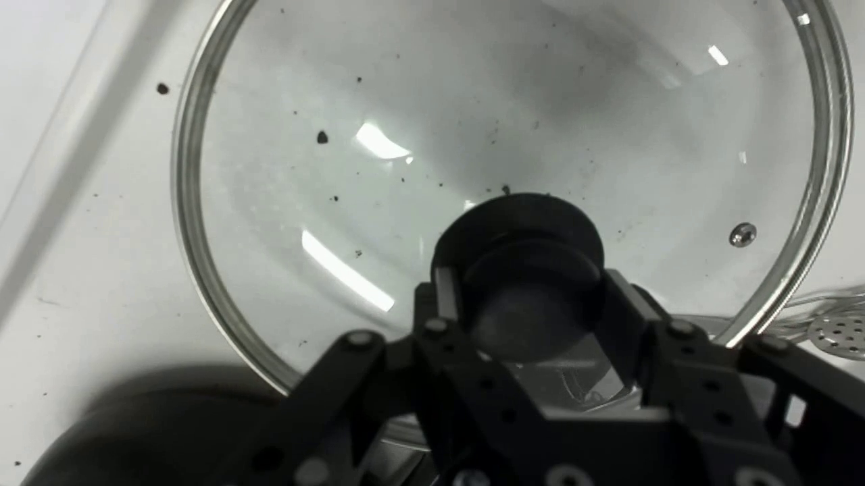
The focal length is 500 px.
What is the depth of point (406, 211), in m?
0.254
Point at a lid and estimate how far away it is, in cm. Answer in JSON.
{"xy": [397, 110], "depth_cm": 22.4}
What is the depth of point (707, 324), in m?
0.297
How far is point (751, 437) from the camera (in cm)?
8.3
